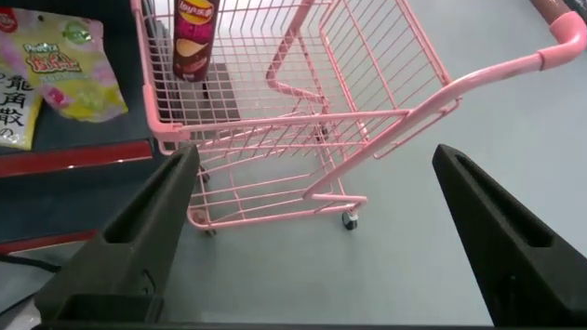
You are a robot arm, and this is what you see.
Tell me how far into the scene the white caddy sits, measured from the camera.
This image doesn't seem to have a white caddy in it.
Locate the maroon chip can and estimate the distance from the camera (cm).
(195, 35), 48.8 cm
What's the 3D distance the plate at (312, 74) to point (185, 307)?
I can't answer that: there isn't a plate in the photo.
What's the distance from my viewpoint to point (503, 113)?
Close to 165.5 cm.
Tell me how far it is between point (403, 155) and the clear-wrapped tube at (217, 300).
I can't answer that: there isn't a clear-wrapped tube in the photo.
